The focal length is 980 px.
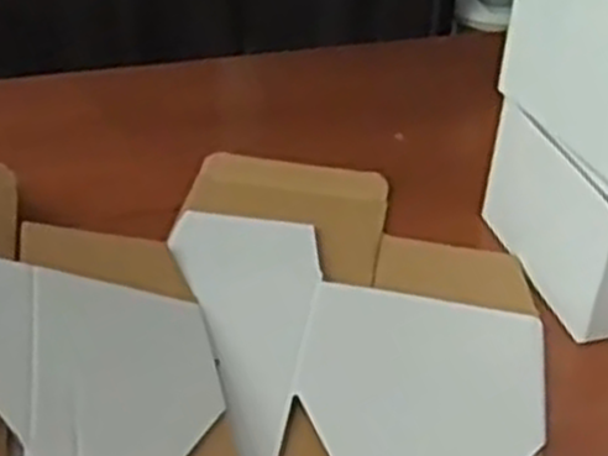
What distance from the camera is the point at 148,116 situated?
2.080 ft

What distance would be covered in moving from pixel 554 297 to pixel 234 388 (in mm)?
175

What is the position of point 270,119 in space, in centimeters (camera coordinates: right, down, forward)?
(-2.2, -7.1, 64.0)

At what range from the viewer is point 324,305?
47.7cm

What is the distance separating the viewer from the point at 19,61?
1.225m

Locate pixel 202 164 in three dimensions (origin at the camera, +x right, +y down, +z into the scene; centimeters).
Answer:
(-6.1, -3.8, 58.9)

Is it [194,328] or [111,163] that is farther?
[111,163]

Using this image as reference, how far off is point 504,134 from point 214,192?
0.167m

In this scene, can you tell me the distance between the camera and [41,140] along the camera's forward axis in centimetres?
59.0

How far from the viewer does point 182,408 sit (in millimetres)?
393

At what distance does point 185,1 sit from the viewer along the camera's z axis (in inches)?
49.68

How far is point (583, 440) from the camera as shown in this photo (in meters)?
0.426

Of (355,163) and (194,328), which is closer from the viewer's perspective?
(194,328)

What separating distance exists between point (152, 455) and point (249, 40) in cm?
100.5

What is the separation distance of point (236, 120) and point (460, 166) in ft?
0.487

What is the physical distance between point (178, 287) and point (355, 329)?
3.59 inches

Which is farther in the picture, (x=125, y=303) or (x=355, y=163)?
(x=355, y=163)

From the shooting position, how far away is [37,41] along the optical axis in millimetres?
1225

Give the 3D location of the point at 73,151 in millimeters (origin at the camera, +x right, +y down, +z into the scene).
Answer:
(-137, -45, 584)

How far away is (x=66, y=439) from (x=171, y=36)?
0.984 m

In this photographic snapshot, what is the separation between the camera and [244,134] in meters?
0.620
